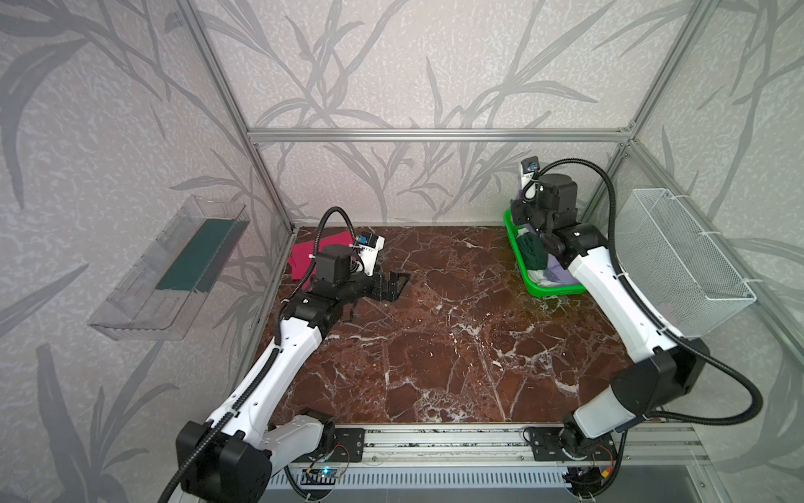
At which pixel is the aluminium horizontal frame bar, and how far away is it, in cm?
(596, 134), 97.0 cm
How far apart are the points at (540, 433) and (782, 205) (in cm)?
68.9
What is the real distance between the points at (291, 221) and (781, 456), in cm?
148.0
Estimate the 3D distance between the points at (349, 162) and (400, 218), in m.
0.31
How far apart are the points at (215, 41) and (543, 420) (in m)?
1.28
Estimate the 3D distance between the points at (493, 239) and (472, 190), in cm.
20.6
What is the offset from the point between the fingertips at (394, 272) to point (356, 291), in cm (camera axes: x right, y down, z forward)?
-6.7, 3.2, -12.7
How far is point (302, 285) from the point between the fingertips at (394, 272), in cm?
24.2
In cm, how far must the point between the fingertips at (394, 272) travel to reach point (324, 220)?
24.8
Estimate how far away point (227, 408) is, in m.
0.40
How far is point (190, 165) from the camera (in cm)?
76.2
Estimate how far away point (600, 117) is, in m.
0.95
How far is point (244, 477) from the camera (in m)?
0.39
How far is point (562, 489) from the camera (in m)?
0.70
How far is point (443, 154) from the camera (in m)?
1.06
